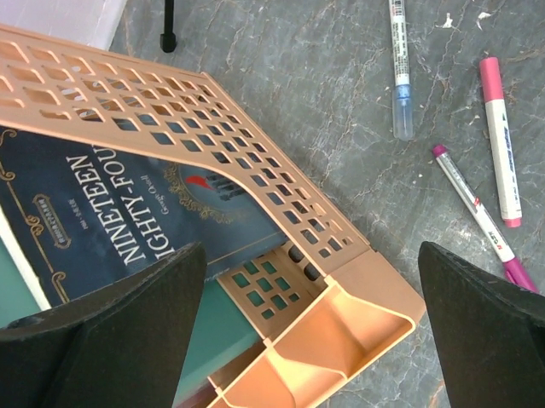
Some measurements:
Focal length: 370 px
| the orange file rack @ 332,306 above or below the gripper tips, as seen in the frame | below |
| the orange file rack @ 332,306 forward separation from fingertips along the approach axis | 2.7 inches |
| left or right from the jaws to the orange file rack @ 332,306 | right |
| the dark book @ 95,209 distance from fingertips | 6.6 inches |
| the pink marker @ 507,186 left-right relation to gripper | right |
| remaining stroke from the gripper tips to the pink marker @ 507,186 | 3.7 inches |
